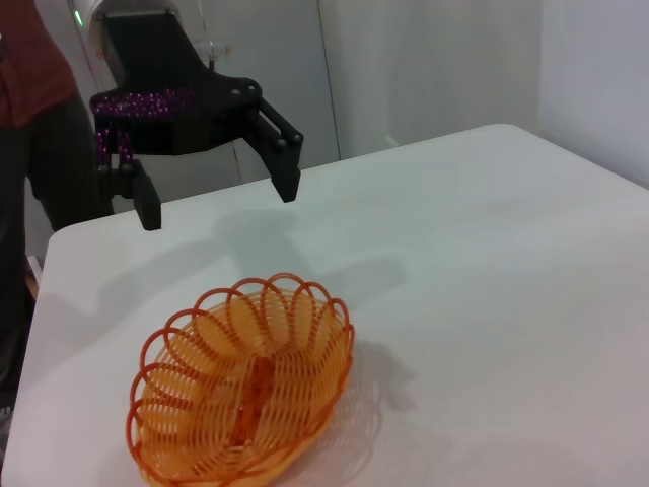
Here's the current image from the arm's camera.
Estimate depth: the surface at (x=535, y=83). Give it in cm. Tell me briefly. The range from the camera to the surface at (x=535, y=83) is 82.4 centimetres.
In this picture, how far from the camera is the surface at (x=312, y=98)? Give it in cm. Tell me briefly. The surface at (x=312, y=98) is at a depth of 205.4 centimetres.
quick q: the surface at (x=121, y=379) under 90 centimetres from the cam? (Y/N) Y
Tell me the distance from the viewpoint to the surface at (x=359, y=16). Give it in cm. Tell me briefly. The distance between the lens and the surface at (x=359, y=16) is 153.3 centimetres.
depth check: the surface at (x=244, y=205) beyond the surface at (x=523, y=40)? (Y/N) N
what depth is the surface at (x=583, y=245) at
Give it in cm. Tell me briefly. The range from the camera to the surface at (x=583, y=245) is 56.4 centimetres.
